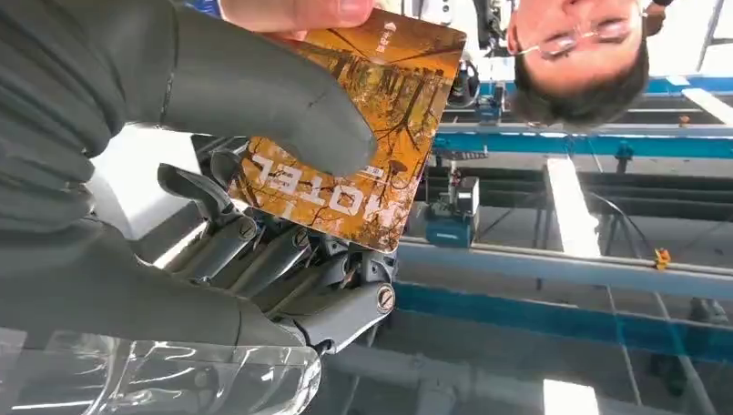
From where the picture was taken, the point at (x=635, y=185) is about 2.84 metres away.
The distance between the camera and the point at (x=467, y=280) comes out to 2.37 metres.
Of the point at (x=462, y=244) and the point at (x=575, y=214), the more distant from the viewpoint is the point at (x=575, y=214).
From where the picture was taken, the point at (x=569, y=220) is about 2.52 metres away.
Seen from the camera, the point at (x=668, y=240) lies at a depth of 2.67 metres.
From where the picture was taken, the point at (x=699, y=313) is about 2.15 metres away.
